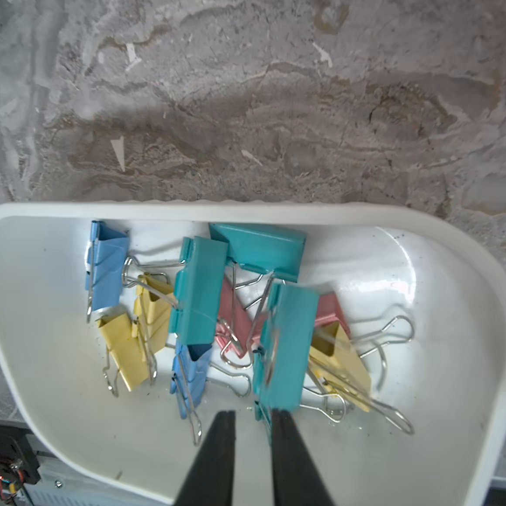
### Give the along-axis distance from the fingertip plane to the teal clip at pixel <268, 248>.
About 7.7 cm along the axis.

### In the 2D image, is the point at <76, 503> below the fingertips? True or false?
True.

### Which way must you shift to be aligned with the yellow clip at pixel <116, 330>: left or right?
It's left for the yellow clip at pixel <116, 330>.

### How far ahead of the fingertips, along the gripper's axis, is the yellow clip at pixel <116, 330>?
The yellow clip at pixel <116, 330> is 10.0 cm ahead.

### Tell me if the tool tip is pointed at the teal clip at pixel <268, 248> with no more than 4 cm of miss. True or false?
True

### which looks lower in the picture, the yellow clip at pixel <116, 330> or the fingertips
In the picture, the fingertips appear lower than the yellow clip at pixel <116, 330>.

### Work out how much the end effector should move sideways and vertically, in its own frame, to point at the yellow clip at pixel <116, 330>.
In the gripper frame, pointing the fingers straight at the yellow clip at pixel <116, 330> calls for a shift of 9.9 cm to the left and 4.7 cm down.

